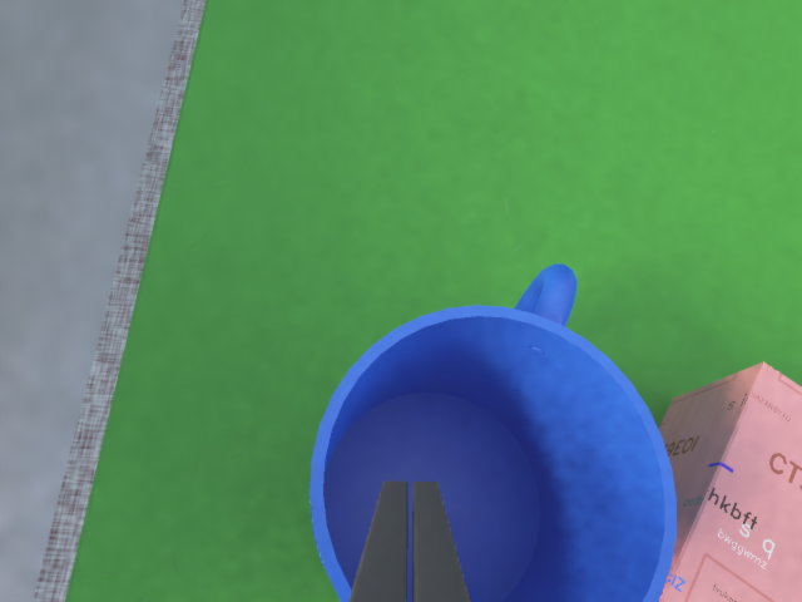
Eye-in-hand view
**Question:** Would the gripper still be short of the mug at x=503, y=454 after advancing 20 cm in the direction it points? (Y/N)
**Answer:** N

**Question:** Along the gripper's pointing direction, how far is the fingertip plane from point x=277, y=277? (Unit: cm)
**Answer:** 12.5 cm

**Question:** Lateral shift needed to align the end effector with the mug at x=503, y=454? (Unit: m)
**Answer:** right by 0.036 m

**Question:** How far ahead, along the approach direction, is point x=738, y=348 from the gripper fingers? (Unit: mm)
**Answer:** 139 mm

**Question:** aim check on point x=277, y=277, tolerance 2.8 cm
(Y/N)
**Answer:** N

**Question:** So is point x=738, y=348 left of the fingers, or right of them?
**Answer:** right

